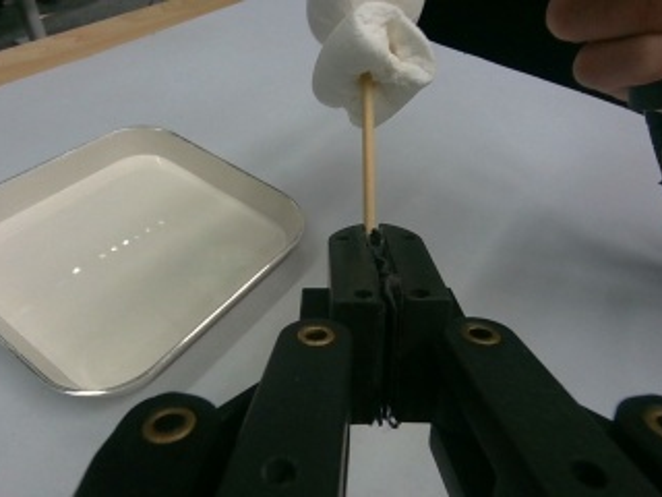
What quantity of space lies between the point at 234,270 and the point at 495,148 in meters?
0.237

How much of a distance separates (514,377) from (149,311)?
0.644 ft

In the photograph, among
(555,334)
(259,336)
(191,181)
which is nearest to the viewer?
(259,336)

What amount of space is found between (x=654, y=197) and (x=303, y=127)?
0.274m

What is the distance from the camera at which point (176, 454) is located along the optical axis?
0.052 meters

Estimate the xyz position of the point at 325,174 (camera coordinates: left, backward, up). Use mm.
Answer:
(4, -311, 51)

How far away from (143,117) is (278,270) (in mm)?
180

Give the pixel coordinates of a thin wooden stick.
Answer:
(367, 156)

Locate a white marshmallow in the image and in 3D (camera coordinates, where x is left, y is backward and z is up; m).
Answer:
[371, 52], at (-0.011, -0.126, 0.055)

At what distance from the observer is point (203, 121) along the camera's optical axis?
1.116 feet

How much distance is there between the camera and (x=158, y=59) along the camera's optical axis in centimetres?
39.9

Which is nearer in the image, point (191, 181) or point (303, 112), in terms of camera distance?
point (191, 181)

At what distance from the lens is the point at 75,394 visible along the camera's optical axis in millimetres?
175

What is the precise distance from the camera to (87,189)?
0.897 feet

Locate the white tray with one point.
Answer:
(284, 222)

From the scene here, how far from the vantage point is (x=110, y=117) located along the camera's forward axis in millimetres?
332

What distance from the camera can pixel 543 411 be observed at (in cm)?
5.5

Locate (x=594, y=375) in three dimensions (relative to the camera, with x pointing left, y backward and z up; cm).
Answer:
(-13.3, -22.6, -6.4)

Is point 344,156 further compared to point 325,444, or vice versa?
point 344,156

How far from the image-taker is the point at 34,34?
1.396m
